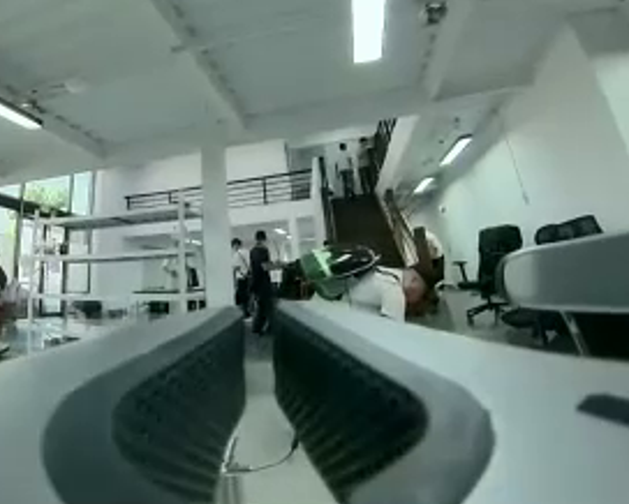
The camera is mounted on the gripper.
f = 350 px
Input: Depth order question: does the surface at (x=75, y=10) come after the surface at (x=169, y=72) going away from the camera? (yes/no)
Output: no
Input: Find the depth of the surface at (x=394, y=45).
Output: 2.68 m
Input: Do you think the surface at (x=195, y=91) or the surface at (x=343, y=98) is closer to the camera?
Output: the surface at (x=195, y=91)
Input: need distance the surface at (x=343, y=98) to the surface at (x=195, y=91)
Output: 1.62 m
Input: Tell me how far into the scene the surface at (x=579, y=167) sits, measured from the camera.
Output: 3.07 m
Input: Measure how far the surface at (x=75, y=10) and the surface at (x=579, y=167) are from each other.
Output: 4.54 m
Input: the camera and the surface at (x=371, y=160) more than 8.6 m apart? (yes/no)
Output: no
